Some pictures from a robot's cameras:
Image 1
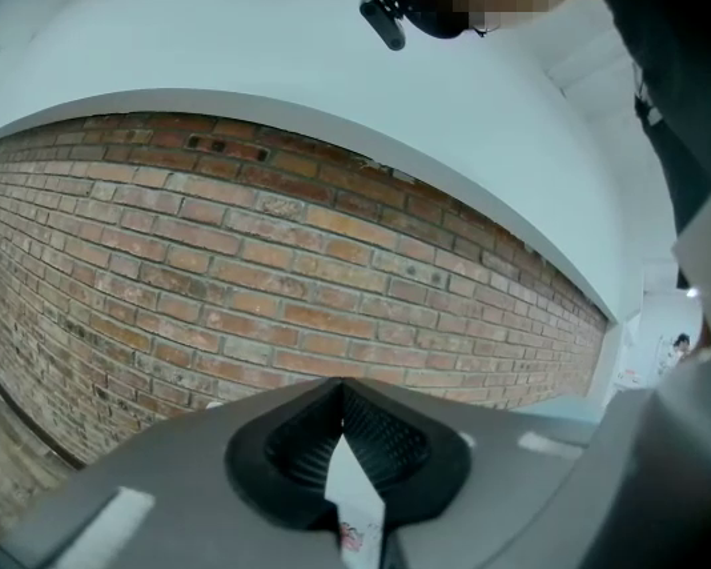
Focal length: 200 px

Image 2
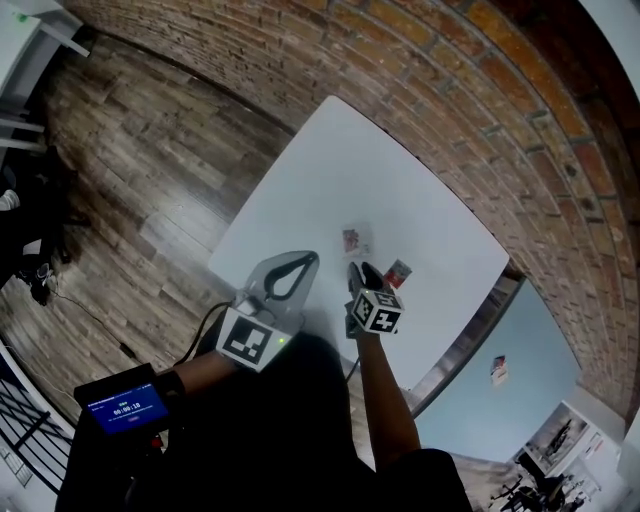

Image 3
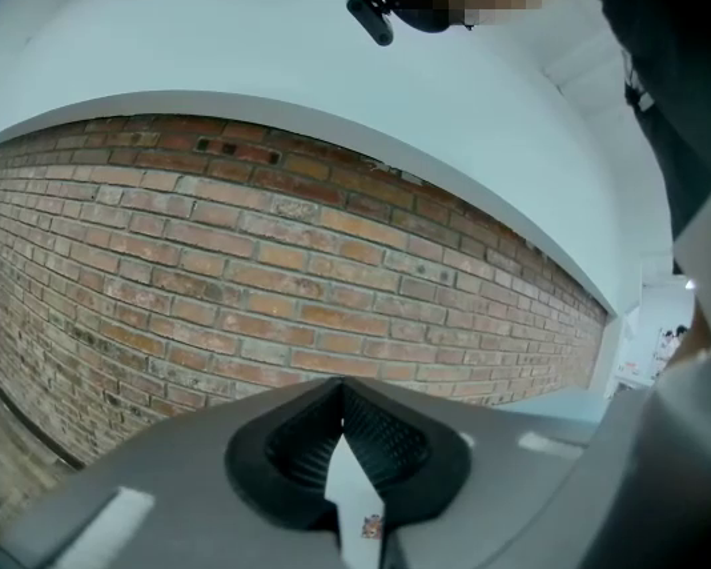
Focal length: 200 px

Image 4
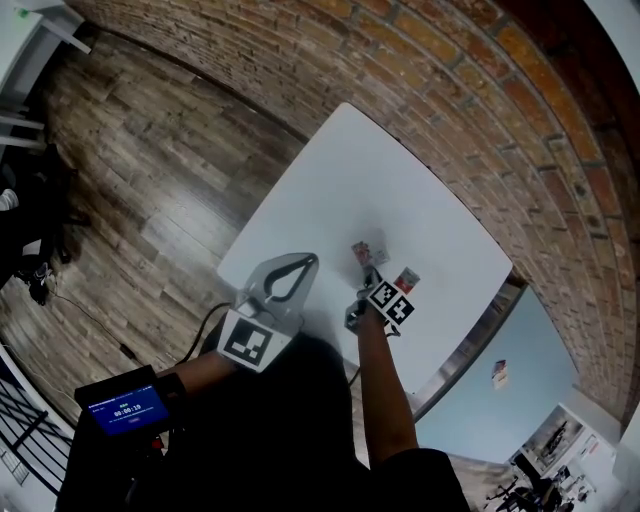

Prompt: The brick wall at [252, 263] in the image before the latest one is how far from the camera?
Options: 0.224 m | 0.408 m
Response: 0.408 m

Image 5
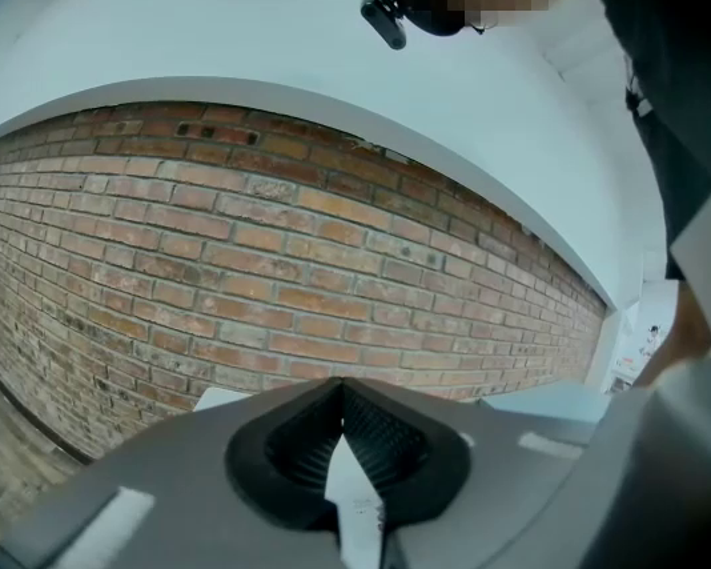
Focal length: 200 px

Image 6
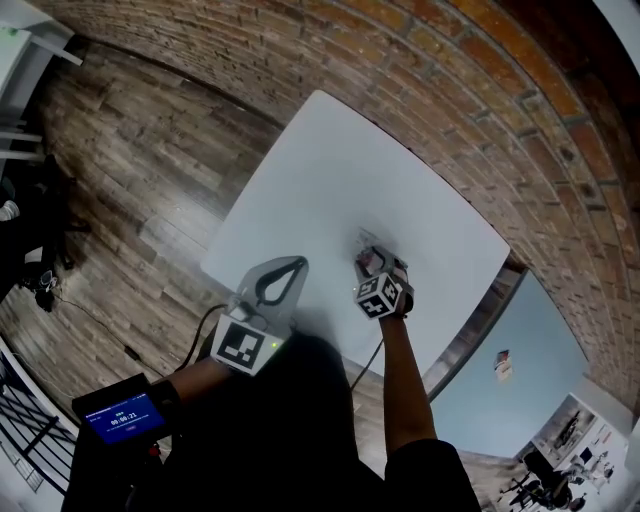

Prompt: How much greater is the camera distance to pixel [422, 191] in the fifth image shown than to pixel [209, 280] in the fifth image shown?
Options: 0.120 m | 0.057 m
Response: 0.120 m

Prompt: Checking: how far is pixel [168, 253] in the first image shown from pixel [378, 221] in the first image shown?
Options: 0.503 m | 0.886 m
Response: 0.503 m

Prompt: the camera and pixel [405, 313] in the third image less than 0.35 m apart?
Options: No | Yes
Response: No

